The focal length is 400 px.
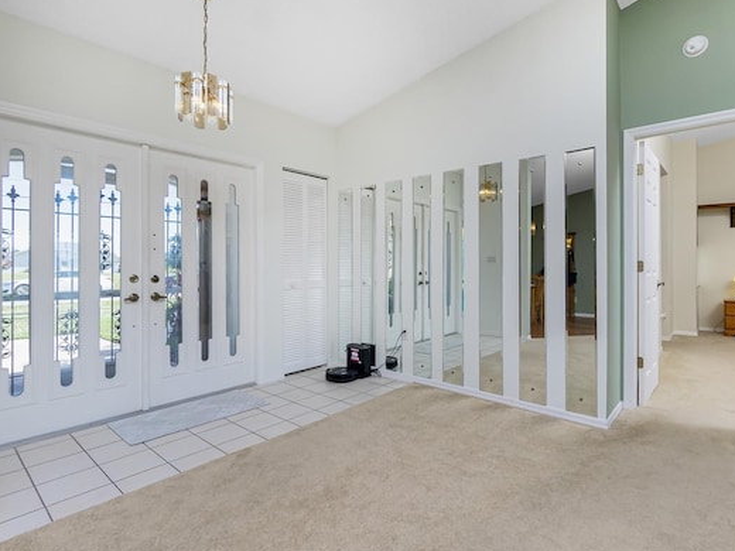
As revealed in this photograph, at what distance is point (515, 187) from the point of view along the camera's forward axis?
320cm

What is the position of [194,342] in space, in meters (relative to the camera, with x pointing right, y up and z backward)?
(-1.52, -0.59, -3.58)

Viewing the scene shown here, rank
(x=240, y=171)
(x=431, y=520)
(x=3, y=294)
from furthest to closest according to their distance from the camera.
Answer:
1. (x=240, y=171)
2. (x=3, y=294)
3. (x=431, y=520)

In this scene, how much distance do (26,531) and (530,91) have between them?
13.2 ft

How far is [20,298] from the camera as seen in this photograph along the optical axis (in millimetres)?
2752

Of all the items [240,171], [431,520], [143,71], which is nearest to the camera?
[431,520]

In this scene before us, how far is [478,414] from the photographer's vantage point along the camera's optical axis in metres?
3.14

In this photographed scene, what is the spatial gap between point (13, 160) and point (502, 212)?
3.53 meters

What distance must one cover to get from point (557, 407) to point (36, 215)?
4.00 meters

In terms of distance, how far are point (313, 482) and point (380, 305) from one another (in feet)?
7.33

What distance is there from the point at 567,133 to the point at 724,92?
1.05 m

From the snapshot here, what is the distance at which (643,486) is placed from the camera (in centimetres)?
209

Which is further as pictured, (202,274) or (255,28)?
(202,274)

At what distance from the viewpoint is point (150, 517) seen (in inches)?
75.6

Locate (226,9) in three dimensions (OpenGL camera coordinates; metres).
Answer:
(-0.95, 1.81, -2.72)

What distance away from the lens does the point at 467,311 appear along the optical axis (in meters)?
3.55

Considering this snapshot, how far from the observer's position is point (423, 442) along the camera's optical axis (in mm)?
2665

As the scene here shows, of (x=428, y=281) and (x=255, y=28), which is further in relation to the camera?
(x=428, y=281)

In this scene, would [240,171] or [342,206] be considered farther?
[342,206]

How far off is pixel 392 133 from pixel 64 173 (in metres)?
2.79

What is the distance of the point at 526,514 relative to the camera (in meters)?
1.87

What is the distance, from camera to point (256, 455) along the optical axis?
2.51m

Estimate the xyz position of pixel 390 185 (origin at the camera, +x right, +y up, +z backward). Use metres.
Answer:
(0.25, 0.94, -4.15)
